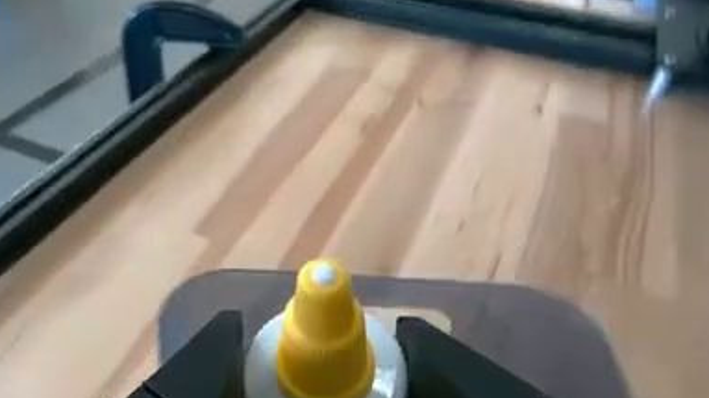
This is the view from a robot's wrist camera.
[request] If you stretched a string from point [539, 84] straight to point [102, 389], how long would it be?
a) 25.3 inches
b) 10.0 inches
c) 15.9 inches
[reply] c)
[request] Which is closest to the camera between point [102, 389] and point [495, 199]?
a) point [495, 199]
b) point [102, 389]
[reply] b)
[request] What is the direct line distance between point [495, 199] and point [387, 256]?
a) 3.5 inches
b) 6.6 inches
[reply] a)
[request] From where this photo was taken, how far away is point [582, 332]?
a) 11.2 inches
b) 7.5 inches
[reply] b)
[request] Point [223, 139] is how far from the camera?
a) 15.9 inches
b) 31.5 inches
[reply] a)
